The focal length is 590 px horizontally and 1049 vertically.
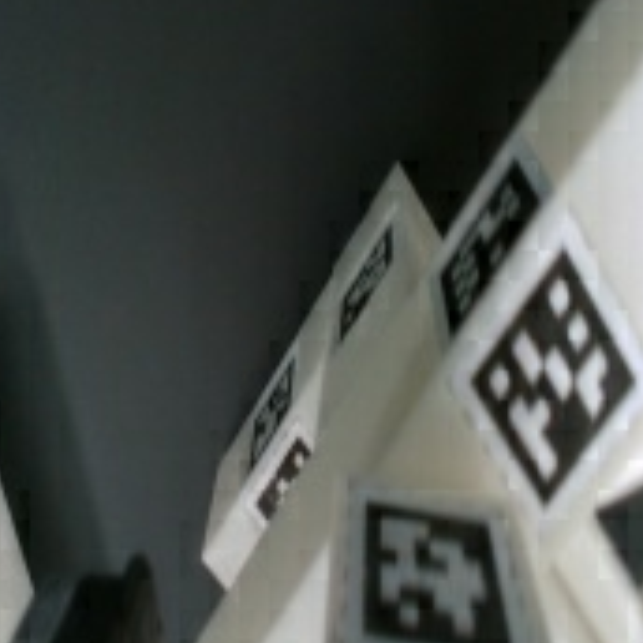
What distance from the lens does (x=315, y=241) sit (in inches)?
7.81

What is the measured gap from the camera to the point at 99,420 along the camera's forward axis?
218mm

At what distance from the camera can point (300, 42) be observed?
0.607 feet

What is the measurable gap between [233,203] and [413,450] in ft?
0.379

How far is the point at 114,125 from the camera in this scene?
0.195 metres

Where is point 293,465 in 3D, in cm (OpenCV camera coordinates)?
(-0.8, 2.5, 18.2)

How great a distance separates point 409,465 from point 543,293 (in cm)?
2.7

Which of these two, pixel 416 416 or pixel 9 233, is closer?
pixel 416 416

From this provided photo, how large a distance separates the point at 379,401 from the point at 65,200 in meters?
0.136

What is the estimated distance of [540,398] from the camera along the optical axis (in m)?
0.092

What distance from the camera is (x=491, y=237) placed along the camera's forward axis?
0.097m

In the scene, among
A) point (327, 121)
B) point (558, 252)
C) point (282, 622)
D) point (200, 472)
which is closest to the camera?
point (558, 252)

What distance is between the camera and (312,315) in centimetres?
20.1

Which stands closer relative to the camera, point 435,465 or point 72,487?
point 435,465

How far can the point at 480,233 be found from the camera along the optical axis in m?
0.101

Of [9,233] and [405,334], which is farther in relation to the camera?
[9,233]

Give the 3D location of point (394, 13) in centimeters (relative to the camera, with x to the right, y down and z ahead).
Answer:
(2.3, -5.4, 18.1)

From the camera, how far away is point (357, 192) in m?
0.194

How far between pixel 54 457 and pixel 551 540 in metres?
0.184

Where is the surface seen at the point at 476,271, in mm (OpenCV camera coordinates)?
(26, -5, 97)

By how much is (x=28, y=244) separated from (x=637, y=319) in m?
0.189

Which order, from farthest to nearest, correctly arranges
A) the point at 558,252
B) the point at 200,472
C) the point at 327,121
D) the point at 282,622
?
1. the point at 200,472
2. the point at 327,121
3. the point at 282,622
4. the point at 558,252

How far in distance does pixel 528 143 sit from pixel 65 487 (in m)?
0.187
